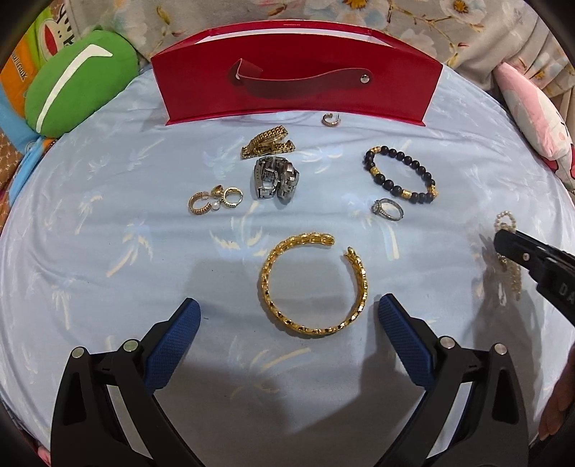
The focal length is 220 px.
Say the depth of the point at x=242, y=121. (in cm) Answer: 20.7 cm
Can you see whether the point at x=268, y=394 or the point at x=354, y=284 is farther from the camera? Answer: the point at x=354, y=284
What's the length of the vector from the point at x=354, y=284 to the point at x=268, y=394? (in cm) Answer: 7.6 cm
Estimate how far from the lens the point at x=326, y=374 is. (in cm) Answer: 9.4 cm
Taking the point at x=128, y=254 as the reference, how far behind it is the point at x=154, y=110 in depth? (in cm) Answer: 12.0 cm
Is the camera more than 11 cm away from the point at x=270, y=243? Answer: yes
